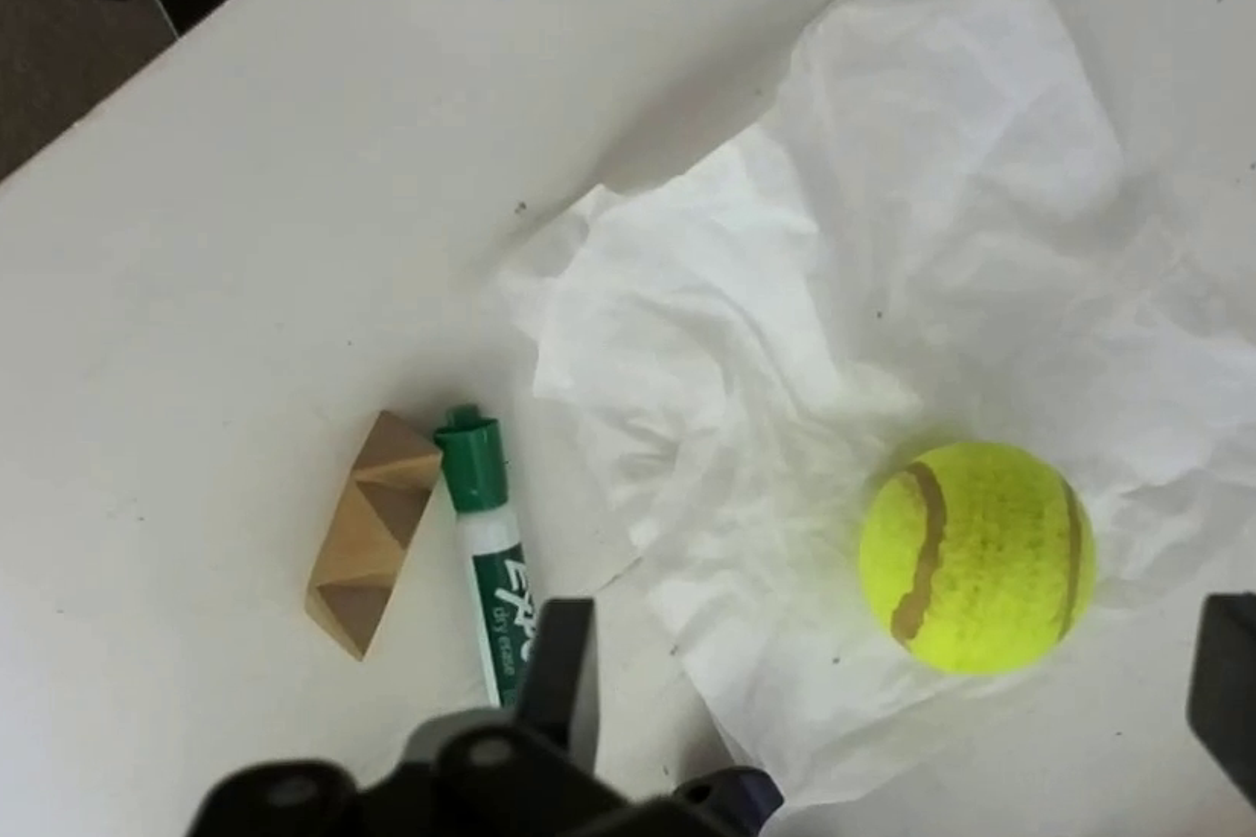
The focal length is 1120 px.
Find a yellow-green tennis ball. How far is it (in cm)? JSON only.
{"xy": [978, 557], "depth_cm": 27.7}
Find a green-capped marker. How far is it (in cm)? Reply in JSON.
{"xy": [497, 588], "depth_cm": 30.5}
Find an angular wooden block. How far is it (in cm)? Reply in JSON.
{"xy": [369, 541], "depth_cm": 29.5}
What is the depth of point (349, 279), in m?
0.30
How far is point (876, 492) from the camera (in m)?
0.32
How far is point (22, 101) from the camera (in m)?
1.05
